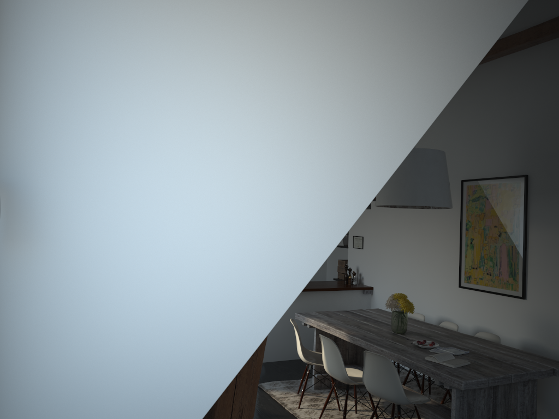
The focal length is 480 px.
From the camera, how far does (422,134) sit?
141cm

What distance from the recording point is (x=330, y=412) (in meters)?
4.52

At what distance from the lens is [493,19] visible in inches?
60.5

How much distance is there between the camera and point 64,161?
1001 millimetres

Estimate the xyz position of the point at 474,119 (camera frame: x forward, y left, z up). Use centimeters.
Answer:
(524, -211, 98)

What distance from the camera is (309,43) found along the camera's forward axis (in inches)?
49.3

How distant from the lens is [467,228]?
5.22 meters

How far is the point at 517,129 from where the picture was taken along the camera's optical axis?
15.6ft

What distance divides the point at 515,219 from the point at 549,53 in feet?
5.14

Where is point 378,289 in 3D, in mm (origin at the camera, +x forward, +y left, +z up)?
(6618, -1354, -1101)

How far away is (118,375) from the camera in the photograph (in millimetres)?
1043

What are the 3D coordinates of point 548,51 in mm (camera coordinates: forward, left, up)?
(4486, -2496, 1470)

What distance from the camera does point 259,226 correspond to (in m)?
1.19

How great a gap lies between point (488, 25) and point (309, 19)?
65 centimetres

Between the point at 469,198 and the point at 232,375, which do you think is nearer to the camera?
the point at 232,375

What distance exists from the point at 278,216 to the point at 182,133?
308 millimetres

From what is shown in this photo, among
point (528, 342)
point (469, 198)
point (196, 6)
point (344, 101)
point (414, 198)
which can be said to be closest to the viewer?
point (196, 6)

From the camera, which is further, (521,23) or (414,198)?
(521,23)

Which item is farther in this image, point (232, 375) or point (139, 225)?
point (232, 375)

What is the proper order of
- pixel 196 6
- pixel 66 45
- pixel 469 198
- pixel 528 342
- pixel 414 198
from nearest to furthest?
pixel 66 45 → pixel 196 6 → pixel 414 198 → pixel 528 342 → pixel 469 198

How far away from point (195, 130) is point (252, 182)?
0.60 ft

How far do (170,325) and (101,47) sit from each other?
24.6 inches

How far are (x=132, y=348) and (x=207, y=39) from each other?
72cm
